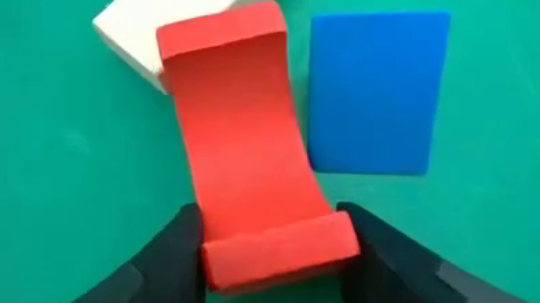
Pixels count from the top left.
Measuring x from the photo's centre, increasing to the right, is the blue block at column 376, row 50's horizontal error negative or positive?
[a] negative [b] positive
b
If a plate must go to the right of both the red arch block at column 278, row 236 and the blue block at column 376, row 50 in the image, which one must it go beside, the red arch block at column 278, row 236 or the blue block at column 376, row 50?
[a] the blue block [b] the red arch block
a
